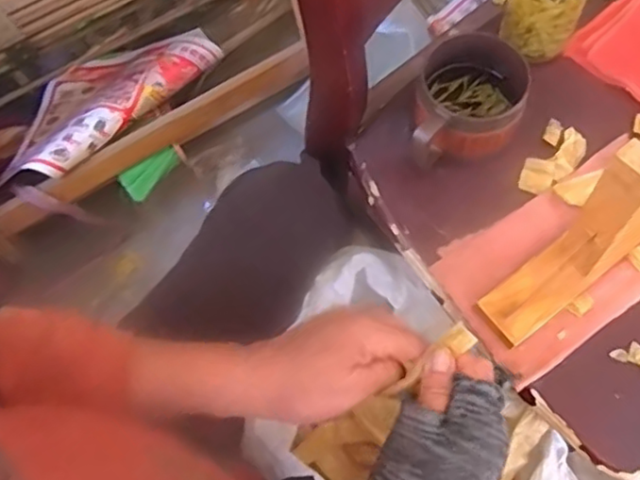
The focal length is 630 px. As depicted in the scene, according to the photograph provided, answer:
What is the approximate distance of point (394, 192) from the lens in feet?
1.89

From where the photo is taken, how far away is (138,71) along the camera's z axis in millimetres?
926

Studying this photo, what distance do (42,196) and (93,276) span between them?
201mm

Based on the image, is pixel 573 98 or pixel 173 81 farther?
pixel 173 81

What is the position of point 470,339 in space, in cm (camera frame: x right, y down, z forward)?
(9.3, 6.1, 38.7)

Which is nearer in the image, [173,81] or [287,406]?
[287,406]

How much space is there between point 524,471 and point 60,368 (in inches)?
15.50

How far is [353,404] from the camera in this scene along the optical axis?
1.297 feet

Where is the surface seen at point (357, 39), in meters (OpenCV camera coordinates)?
(0.030, -0.158, 0.487)

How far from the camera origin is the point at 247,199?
557 millimetres

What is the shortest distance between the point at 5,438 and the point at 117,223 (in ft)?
2.59

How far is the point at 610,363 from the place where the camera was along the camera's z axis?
1.651 feet

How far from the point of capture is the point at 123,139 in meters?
0.89

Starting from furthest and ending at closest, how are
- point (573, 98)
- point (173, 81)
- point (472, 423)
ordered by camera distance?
point (173, 81), point (573, 98), point (472, 423)

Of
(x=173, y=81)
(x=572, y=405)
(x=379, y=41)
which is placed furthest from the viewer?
(x=173, y=81)

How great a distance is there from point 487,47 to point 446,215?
0.502ft

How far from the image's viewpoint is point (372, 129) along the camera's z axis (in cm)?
59.7

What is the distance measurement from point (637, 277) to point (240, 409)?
34.6 cm

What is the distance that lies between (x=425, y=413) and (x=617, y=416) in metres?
0.22

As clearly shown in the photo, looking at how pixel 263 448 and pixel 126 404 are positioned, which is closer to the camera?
pixel 126 404

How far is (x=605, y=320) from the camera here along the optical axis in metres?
0.51

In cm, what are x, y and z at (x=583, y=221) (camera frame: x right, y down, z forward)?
(19.4, -1.4, 45.3)

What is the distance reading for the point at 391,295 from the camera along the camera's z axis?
612 millimetres
